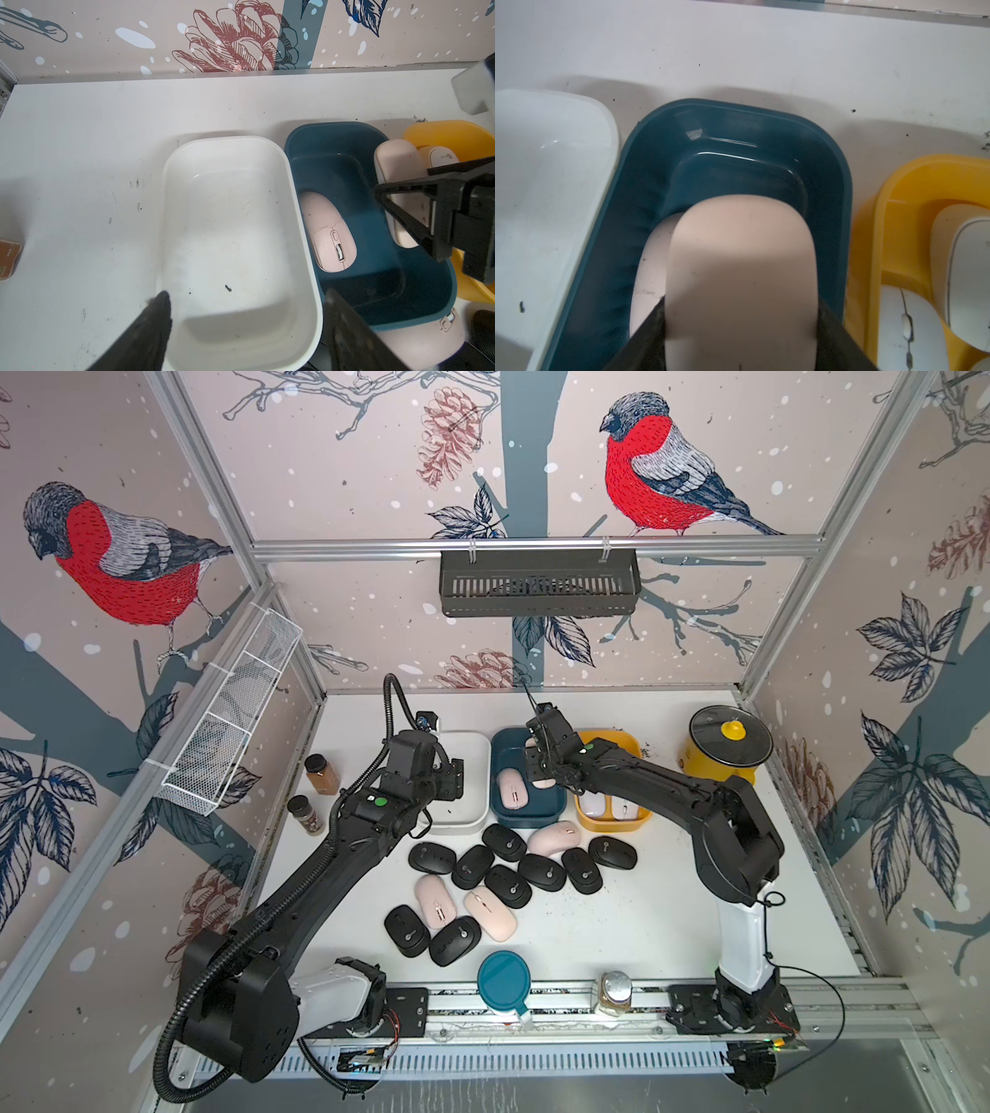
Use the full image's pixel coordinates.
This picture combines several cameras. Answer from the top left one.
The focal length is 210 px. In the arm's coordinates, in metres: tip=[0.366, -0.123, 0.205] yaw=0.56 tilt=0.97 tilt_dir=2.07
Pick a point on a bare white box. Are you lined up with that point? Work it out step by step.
Bare white box: pixel (227, 205)
Spot straight below the gripper: (233, 301)
Error right in the image ≈ -0.012 m
Error up in the image ≈ 0.118 m
Image right, in the arm's axes = (cos(yaw), sin(yaw)) = (cos(0.56), sin(0.56)) = (0.847, 0.531)
Image up, in the arm's axes = (-sin(yaw), cos(yaw)) = (-0.531, 0.847)
Move = error right × image right + error up × image up = -0.012 × (0.847, 0.531) + 0.118 × (-0.531, 0.847) = (-0.073, 0.094) m
Target = tip + move = (0.366, -0.123) + (-0.073, 0.094) = (0.293, -0.029) m
Distance to move = √((-0.073)² + 0.094²) = 0.119 m
Lined up (within 0.02 m)? 0.119 ≥ 0.02, so no
